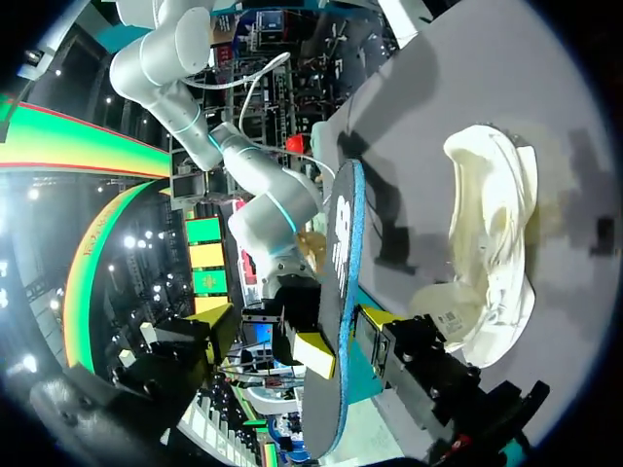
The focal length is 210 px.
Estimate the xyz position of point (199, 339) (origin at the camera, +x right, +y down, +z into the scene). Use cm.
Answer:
(-3.8, 3.8, 6.0)

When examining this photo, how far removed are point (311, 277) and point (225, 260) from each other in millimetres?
7196

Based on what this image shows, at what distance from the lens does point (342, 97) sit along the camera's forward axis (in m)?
2.091

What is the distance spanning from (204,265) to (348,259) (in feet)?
25.059

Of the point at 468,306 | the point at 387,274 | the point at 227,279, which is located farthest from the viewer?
the point at 227,279

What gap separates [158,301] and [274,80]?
22.261 ft

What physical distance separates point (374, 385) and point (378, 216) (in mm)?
490

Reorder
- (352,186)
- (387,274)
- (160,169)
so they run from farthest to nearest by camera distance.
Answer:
(160,169), (387,274), (352,186)

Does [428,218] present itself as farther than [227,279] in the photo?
No

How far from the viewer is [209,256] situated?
673.6 cm

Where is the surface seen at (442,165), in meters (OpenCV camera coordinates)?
(0.222, -0.108, 0.265)

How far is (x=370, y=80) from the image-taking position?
1.314 ft

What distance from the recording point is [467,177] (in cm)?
15.9

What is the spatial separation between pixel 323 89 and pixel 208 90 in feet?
5.014

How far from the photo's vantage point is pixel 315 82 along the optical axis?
7.685 feet

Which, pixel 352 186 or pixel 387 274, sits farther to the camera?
pixel 387 274

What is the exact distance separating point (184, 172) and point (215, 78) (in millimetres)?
1307

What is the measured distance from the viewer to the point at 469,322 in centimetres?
13.5

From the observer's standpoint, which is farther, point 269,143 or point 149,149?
point 149,149

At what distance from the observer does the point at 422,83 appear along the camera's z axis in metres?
0.245

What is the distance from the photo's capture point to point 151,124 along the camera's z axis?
4.600 m

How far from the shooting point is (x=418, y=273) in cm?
35.9

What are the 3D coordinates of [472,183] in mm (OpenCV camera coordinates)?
(180, -53, 161)
